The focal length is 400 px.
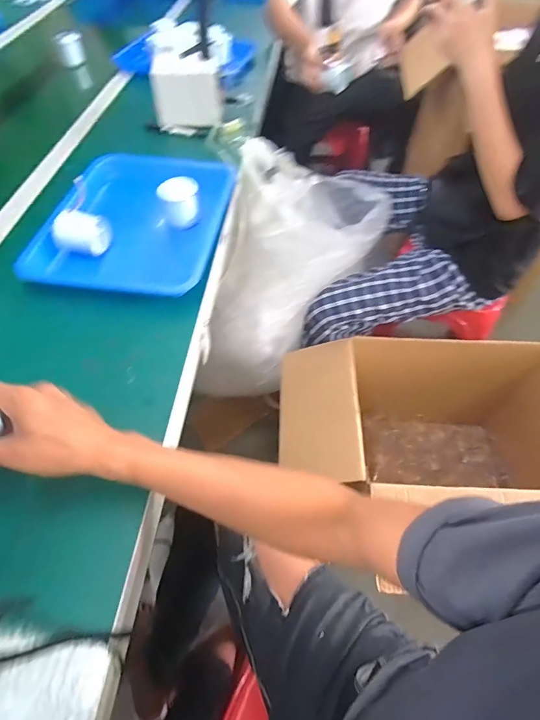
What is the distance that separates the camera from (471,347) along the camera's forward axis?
3.292 feet

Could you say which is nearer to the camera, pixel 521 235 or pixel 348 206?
pixel 521 235

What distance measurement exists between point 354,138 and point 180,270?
141.9 centimetres

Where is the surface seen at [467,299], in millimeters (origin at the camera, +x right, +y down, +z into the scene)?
(439, -135, 884)

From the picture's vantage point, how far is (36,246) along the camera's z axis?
56.7cm

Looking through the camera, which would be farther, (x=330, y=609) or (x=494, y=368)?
(x=494, y=368)

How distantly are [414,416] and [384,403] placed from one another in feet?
0.330

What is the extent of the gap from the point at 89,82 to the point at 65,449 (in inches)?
46.24

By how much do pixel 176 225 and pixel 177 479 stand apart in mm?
440

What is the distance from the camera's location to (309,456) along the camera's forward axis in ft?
2.685

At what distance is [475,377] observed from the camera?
1063 mm

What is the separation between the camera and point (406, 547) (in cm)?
28.1

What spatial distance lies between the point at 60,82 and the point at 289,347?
174.3 cm

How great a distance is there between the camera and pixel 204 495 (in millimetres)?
373

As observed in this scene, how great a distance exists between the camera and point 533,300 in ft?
5.305

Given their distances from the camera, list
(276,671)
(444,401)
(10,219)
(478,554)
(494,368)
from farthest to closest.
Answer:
(444,401)
(494,368)
(10,219)
(276,671)
(478,554)

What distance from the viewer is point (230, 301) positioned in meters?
0.940

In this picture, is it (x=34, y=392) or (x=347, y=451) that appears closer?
(x=34, y=392)

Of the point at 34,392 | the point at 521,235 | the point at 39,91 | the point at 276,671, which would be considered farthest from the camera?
the point at 39,91

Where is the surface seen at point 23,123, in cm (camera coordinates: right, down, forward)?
(-105.8, -101.4, 170.6)

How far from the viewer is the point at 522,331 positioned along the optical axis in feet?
5.473

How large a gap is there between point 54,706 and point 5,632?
0.075m

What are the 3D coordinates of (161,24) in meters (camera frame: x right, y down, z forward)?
(-0.307, -0.948, 1.124)
